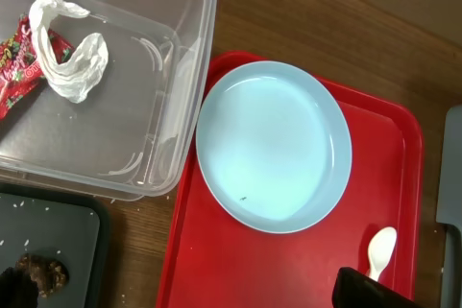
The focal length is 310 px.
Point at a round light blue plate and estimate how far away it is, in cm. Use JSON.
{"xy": [273, 137], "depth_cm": 34.9}
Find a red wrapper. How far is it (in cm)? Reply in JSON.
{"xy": [6, 75], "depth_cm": 27.2}
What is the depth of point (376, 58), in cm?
40.8
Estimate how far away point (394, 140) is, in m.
0.396
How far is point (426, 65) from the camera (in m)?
0.429
